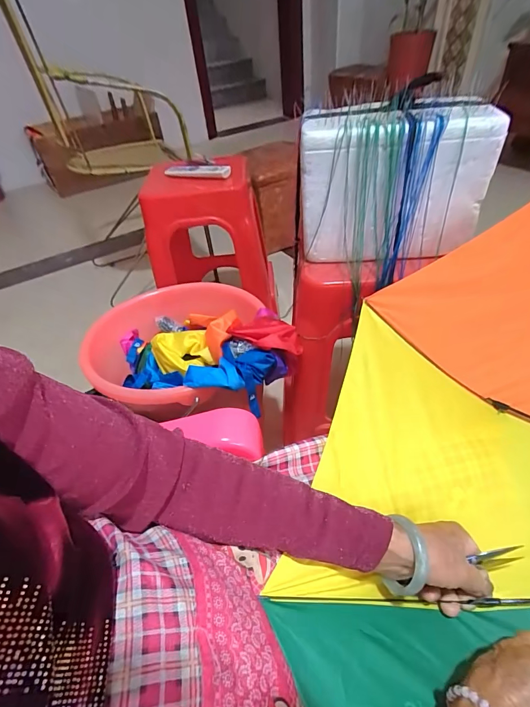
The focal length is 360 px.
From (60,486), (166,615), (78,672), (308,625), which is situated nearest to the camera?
(78,672)

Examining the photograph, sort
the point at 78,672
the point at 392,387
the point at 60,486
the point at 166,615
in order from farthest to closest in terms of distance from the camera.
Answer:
the point at 392,387, the point at 60,486, the point at 166,615, the point at 78,672

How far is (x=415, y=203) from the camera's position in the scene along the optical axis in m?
0.58

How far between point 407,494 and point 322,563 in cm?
12.1

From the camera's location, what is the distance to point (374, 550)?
281mm

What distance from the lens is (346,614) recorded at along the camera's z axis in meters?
0.29

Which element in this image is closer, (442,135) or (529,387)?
(529,387)

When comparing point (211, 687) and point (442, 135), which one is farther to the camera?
point (442, 135)

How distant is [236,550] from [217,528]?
0.115 feet

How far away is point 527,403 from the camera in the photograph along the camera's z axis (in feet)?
1.43

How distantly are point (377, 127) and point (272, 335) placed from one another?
0.32 meters

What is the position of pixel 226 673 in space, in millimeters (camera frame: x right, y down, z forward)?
(-25, 205, 197)

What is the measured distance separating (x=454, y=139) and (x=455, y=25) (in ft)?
7.08

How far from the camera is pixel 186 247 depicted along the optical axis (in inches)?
57.67

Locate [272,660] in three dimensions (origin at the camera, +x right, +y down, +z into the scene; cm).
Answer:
(0.6, 22.6, 22.8)

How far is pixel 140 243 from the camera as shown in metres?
1.87

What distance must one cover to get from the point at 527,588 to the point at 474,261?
37.6 centimetres

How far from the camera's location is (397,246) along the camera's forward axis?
585mm

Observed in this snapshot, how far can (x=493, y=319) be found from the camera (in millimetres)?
471

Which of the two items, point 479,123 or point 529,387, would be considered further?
point 479,123

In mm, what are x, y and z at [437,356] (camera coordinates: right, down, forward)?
(226, 10, 471)

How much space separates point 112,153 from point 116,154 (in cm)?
2.7

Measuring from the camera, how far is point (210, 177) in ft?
3.45
